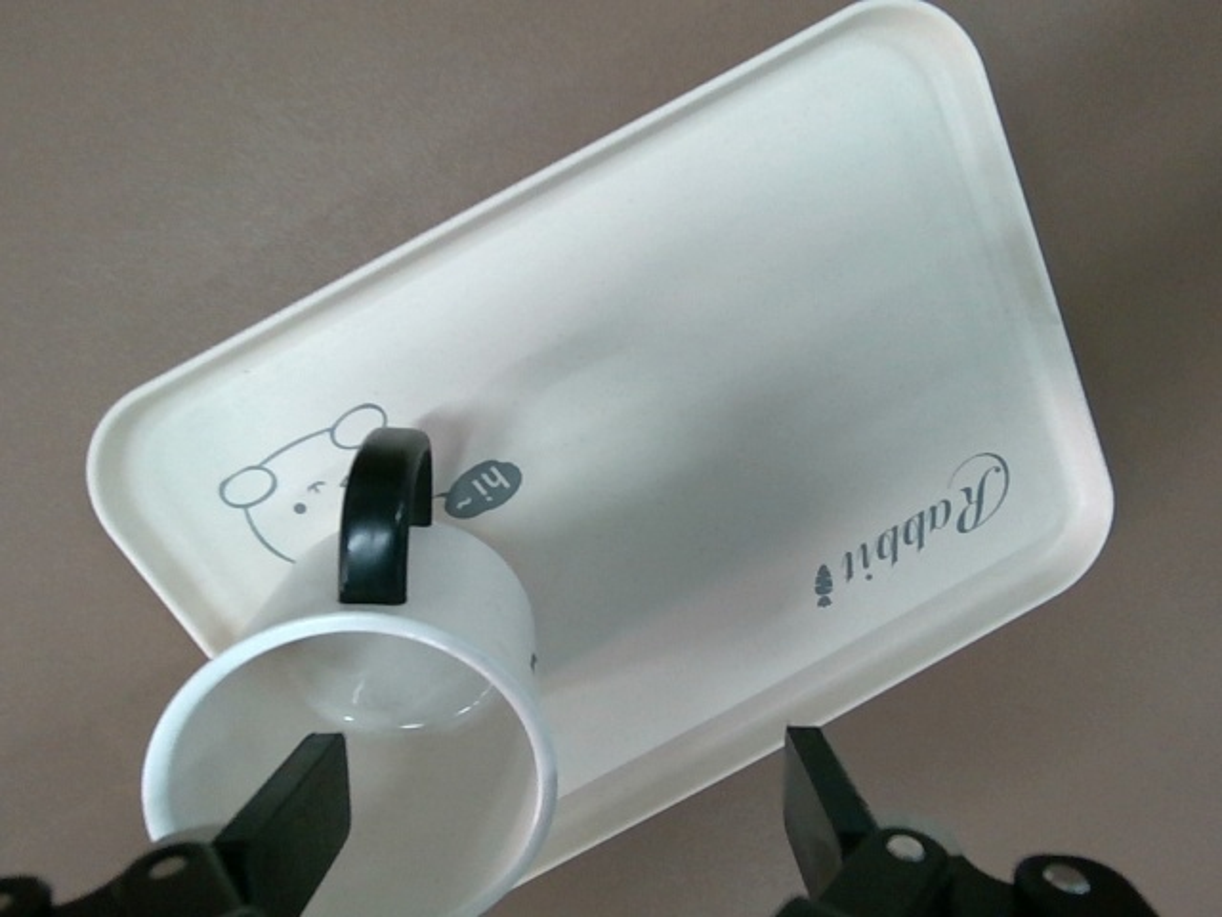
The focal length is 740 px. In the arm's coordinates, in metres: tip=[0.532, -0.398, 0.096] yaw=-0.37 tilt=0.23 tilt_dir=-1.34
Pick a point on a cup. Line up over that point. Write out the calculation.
Cup: at (426, 679)
Spot straight below the gripper: (549, 567)
Offset right in the image ≈ -0.046 m
Offset up in the image ≈ -0.038 m
Image right, in the arm's axes = (cos(yaw), sin(yaw)) = (cos(-0.37), sin(-0.37)) = (0.932, -0.362)
Image up, in the arm's axes = (-sin(yaw), cos(yaw)) = (0.362, 0.932)
Move = offset right * image right + offset up * image up = -0.046 * (0.932, -0.362) + (-0.038) * (0.362, 0.932) = (-0.057, -0.019) m
New position = tip + move = (0.532, -0.398) + (-0.057, -0.019) = (0.475, -0.417) m
Length of the move = sqrt((-0.057)^2 + (-0.019)^2) = 0.060 m
Lined up before the move (within 0.02 m)? 0.060 >= 0.02, so no
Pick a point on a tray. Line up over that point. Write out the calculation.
Tray: at (736, 373)
Spot straight below the gripper: (549, 567)
Offset right in the image ≈ 0.066 m
Offset up in the image ≈ 0.065 m
Image right, in the arm's axes = (cos(yaw), sin(yaw)) = (cos(-0.37), sin(-0.37)) = (0.932, -0.362)
Image up, in the arm's axes = (-sin(yaw), cos(yaw)) = (0.362, 0.932)
Move = offset right * image right + offset up * image up = 0.066 * (0.932, -0.362) + 0.065 * (0.362, 0.932) = (0.085, 0.037) m
New position = tip + move = (0.532, -0.398) + (0.085, 0.037) = (0.617, -0.361) m
Length of the move = sqrt(0.085^2 + 0.037^2) = 0.093 m
Lined up before the move (within 0.02 m)? 0.093 >= 0.02, so no
